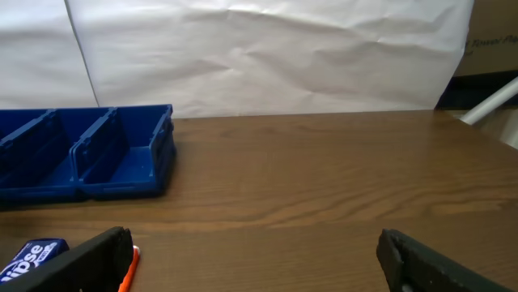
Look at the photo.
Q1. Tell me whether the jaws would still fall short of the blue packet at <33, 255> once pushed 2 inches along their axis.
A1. yes

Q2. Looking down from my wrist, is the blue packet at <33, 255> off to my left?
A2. yes

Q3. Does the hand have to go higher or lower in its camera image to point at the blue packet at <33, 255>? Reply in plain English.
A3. Down, as the camera sees it.

